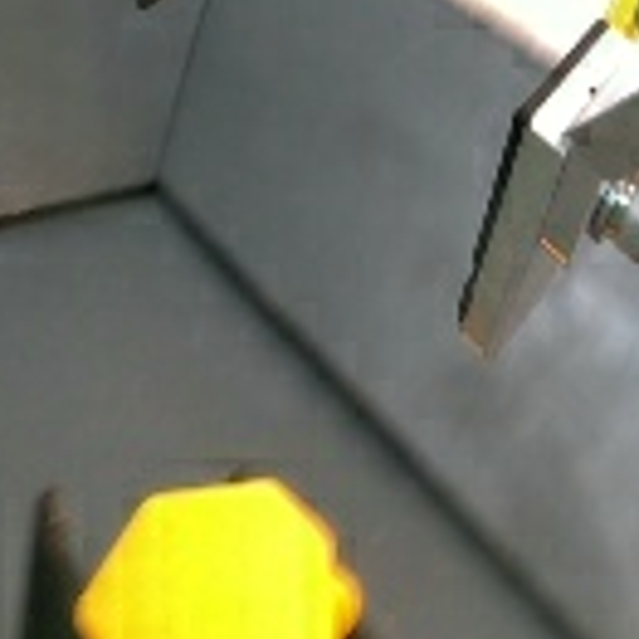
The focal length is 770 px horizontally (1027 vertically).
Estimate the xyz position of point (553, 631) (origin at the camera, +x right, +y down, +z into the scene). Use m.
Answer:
(0.113, 0.113, 0.386)

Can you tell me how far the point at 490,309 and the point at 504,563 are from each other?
0.972 ft

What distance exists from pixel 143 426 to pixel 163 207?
0.17m

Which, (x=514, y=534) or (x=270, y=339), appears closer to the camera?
(x=514, y=534)

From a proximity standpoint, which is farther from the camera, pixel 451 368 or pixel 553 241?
pixel 451 368

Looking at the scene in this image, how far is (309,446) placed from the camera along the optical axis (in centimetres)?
41.2

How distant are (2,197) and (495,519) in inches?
12.00

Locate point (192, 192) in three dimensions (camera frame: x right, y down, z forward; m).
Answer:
(-0.085, -0.064, 0.506)

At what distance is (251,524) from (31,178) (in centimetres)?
30.2

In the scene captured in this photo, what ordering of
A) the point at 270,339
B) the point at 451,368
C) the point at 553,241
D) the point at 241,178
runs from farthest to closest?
the point at 241,178
the point at 270,339
the point at 451,368
the point at 553,241

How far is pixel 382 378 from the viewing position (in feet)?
1.44

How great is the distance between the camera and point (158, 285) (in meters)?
0.46

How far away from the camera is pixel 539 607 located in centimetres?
39.1

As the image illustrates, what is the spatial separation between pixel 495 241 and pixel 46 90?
0.40 meters

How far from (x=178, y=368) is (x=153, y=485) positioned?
0.07 m

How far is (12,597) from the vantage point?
29.0 centimetres

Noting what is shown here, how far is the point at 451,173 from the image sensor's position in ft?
1.54

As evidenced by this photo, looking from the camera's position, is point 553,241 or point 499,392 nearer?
point 553,241

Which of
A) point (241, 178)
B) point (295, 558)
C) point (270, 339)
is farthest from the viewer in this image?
point (241, 178)

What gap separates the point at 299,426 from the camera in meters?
0.42

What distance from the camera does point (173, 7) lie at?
533 mm

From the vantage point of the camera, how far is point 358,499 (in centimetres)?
39.7

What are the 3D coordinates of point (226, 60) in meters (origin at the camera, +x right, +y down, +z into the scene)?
(-0.066, -0.138, 0.533)
